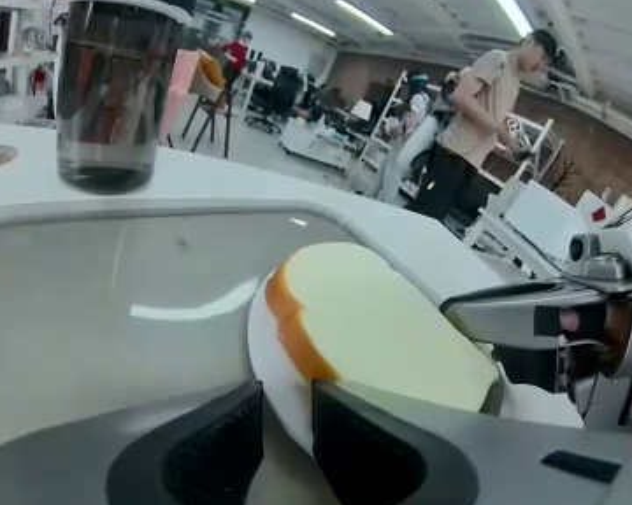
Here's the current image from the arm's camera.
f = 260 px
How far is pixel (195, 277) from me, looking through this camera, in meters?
0.151 meters from the camera.
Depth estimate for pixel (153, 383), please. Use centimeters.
I'd estimate 9.4 centimeters.
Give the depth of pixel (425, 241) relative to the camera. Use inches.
About 16.3 inches from the camera.
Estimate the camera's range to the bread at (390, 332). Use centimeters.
That's 13.9 centimeters.
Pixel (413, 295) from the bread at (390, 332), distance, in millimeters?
~39 millimeters
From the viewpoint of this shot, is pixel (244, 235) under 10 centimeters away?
No
